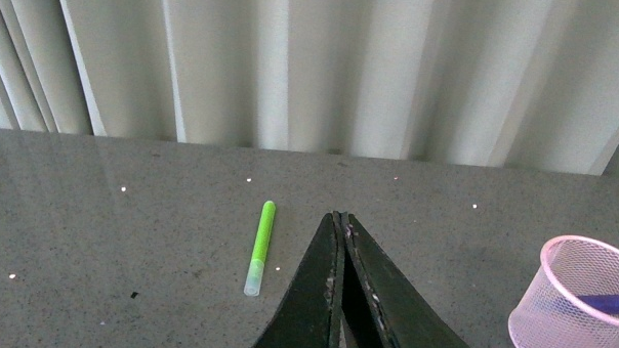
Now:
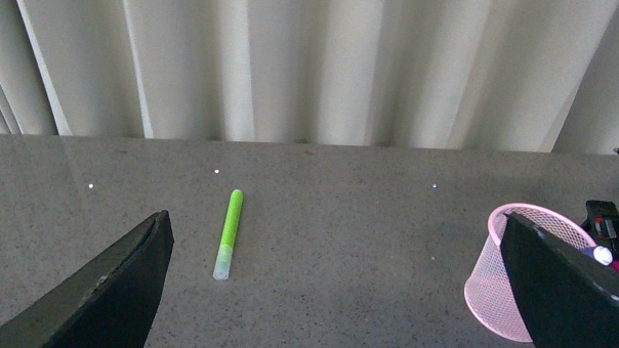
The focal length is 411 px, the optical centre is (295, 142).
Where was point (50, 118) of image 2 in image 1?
[86, 117]
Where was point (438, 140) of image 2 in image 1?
[478, 157]
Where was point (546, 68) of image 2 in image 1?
[602, 86]
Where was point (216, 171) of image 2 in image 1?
[248, 180]
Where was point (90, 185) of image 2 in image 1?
[123, 189]
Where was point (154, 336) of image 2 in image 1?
out of view
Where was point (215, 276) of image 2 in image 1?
[246, 292]
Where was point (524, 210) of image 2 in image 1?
[580, 243]
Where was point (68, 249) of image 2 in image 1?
[99, 253]
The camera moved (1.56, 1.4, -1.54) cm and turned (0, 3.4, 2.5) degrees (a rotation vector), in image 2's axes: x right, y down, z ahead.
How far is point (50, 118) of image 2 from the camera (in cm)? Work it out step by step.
Match in image 1: (86, 117)
Lens distortion: small
With the camera's turn undone = (86, 117) rotated by (0, -3.4, -2.5) degrees = (53, 126)
Shift in y = 126 - 118 = 8 px, too small to triangulate
Depth by eye: about 64.2 cm
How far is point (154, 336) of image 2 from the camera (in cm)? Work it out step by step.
Match in image 1: out of view, so can't triangulate
Depth by eye: about 36.8 cm
